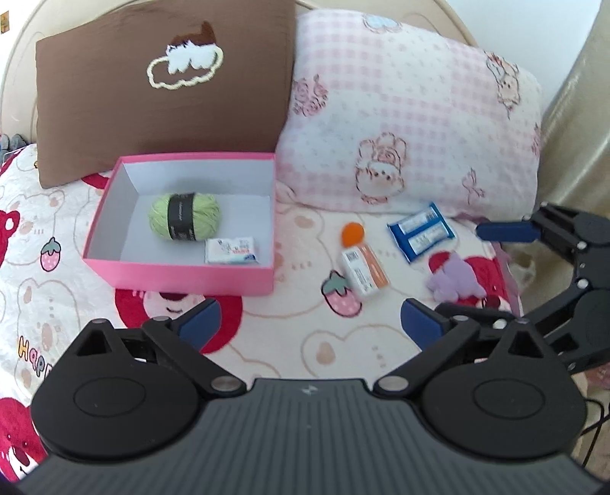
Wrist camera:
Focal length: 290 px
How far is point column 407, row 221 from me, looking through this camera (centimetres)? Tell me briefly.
The depth is 52.3 cm.

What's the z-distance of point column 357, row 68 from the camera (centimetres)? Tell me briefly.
I'd estimate 43.1 cm.

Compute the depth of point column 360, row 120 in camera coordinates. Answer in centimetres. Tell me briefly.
About 47.1 cm.

